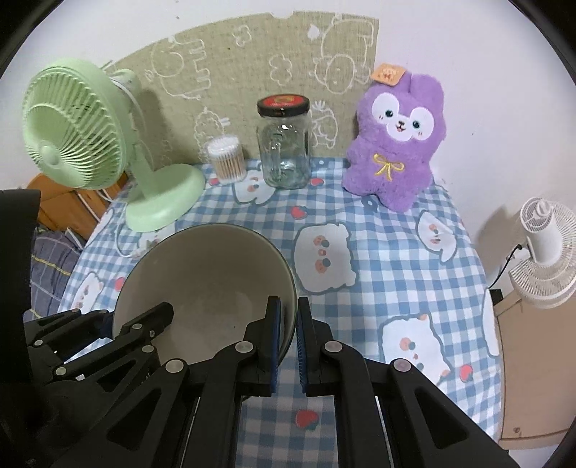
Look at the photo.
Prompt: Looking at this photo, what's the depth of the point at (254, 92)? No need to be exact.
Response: About 0.31m.

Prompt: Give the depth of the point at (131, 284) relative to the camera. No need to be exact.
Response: Close to 0.13m.

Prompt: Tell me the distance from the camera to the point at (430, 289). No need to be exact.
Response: Its depth is about 0.23m.

